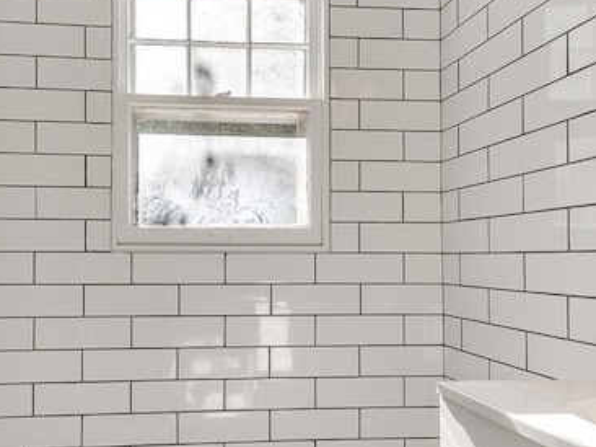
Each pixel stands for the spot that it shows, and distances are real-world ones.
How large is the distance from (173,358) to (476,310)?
3.24ft

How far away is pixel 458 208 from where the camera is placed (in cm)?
218

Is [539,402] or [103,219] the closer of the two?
[539,402]

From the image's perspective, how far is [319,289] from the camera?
221cm

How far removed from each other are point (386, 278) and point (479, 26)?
33.7 inches

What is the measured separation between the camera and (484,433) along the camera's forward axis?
1.02m

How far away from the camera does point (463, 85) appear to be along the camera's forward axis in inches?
85.3

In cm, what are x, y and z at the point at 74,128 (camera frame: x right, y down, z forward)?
(-73, -31, 208)

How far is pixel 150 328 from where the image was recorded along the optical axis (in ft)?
6.84

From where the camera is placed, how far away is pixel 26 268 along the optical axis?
79.6 inches

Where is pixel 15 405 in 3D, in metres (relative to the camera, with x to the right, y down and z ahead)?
(-0.91, 0.58, 2.00)

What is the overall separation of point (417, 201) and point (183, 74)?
932 mm

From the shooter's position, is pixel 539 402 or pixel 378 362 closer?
pixel 539 402

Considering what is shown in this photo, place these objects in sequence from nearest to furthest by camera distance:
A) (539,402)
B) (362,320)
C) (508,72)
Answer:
(539,402)
(508,72)
(362,320)

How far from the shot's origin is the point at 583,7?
5.20ft

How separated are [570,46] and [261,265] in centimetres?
111

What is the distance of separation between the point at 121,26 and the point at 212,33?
316 mm

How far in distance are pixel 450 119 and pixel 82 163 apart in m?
1.25

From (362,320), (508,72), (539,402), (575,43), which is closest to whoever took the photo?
(539,402)

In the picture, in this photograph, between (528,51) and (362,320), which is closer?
(528,51)

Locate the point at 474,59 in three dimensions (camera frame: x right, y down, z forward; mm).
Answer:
(550, -512, 2089)

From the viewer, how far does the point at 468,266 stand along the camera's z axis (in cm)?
211

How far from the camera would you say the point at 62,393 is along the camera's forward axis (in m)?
2.02
